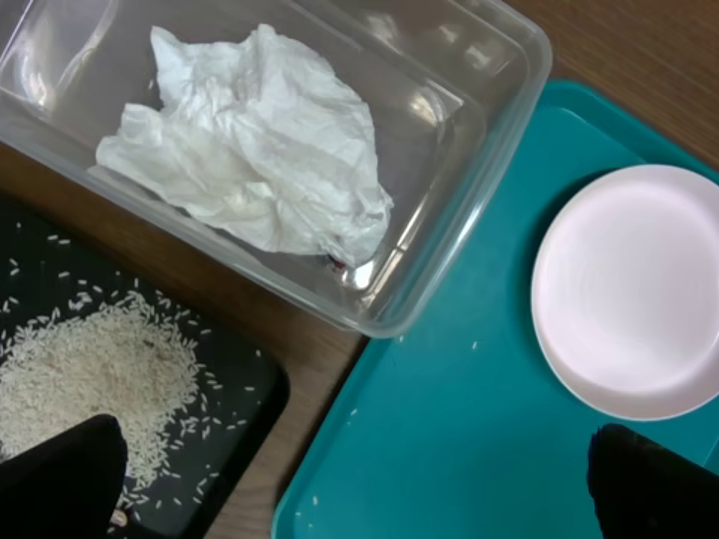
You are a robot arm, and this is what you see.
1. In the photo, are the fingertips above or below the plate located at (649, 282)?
below
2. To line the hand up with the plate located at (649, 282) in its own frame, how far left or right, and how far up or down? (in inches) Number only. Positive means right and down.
8.8, 3.9
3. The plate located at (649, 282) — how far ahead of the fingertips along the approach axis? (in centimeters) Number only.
26.2
